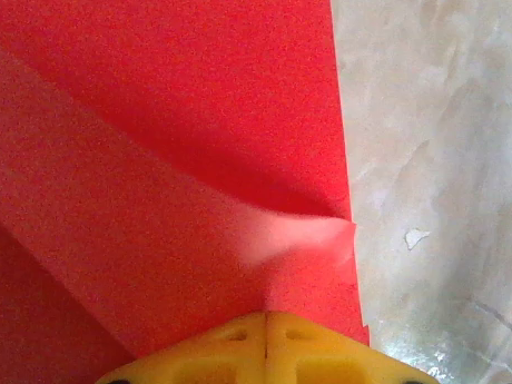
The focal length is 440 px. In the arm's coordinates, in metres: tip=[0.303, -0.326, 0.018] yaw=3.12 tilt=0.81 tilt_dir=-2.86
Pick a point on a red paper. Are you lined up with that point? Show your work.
Red paper: at (169, 94)
Going straight down, the gripper lands at: (259, 331)
Error right in the image ≈ -0.020 m
Error up in the image ≈ 0.052 m
Image right, in the arm's axes = (cos(yaw), sin(yaw)) = (cos(3.12), sin(3.12)) = (-1.000, 0.022)
Image up, in the arm's axes = (-sin(yaw), cos(yaw)) = (-0.022, -1.000)
Move = error right × image right + error up × image up = -0.020 × (-1.000, 0.022) + 0.052 × (-0.022, -1.000) = (0.019, -0.052) m
New position = tip + move = (0.303, -0.326) + (0.019, -0.052) = (0.322, -0.378) m
Distance to move = √(0.019² + (-0.052)²) = 0.055 m
Lined up (within 0.02 m)? 0.055 ≥ 0.02, so no
